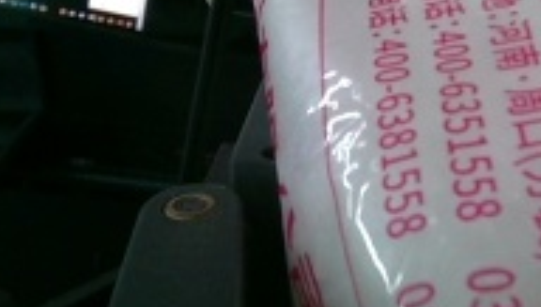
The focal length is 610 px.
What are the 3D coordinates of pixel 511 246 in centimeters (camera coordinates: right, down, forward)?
(2.7, 1.0, 6.6)

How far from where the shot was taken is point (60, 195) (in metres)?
1.71

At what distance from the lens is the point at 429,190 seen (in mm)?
71

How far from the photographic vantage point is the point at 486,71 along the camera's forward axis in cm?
7.8

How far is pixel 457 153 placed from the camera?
7.3 cm

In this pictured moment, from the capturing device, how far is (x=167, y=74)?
194.3 cm

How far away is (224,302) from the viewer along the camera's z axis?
66mm

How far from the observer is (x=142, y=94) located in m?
1.96

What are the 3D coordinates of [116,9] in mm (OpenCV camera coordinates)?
(-424, -408, 1793)

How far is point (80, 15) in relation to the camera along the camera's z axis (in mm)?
1799

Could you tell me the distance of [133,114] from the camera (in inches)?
77.99

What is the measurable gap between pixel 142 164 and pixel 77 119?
236 millimetres

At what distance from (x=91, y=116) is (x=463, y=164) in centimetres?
199.5

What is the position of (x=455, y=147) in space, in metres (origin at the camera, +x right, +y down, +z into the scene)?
(0.023, -0.001, 0.073)
